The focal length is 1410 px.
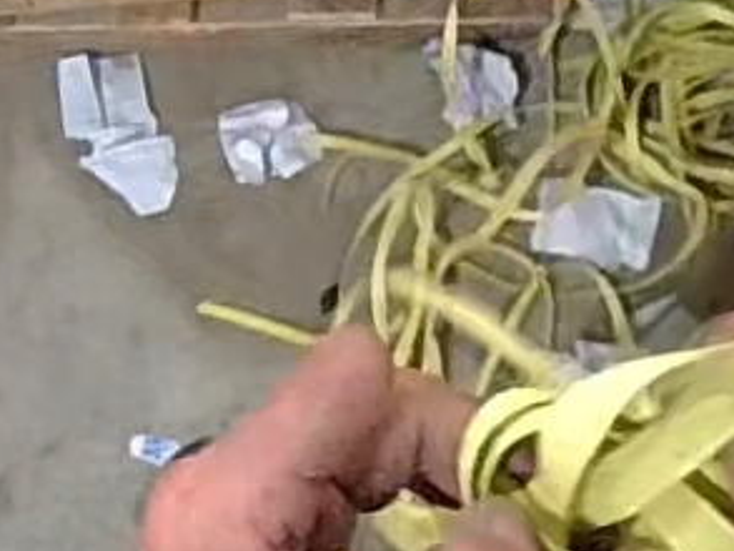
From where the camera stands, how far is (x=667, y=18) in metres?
1.386

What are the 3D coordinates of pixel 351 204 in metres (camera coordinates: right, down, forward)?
(-0.017, -0.071, 1.406)

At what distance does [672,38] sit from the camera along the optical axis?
138.7 centimetres

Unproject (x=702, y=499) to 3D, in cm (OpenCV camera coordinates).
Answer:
(5.9, 4.0, 27.6)

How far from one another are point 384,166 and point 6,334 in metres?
0.414

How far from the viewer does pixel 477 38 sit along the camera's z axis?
4.325 ft

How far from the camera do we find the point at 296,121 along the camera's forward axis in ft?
4.599

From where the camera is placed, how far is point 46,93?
4.519 feet

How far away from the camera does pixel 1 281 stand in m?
1.394

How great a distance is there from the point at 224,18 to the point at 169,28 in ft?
0.262

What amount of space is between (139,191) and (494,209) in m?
0.374

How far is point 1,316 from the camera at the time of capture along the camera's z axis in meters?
1.396

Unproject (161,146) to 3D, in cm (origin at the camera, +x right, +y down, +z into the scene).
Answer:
(-20.4, -12.7, 138.7)

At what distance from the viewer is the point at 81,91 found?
1.375m

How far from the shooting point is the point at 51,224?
4.567 ft
